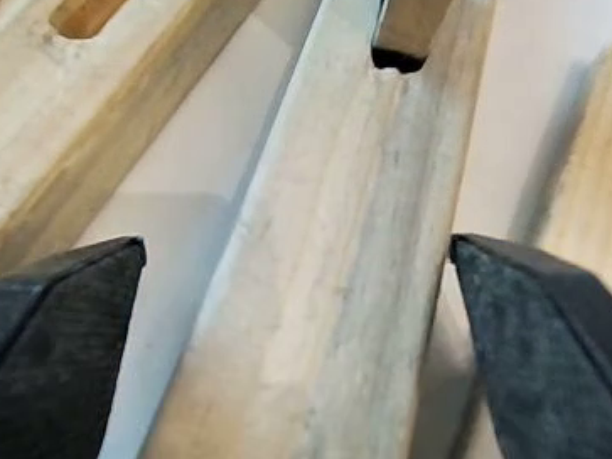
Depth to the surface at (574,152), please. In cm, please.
about 12.7 centimetres

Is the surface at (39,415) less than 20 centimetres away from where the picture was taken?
yes

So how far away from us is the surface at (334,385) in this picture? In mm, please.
about 88 millimetres

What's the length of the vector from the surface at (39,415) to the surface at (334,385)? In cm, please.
about 4.5 centimetres

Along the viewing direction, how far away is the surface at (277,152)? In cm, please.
about 10.7 centimetres

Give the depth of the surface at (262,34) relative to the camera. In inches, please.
about 6.1 inches

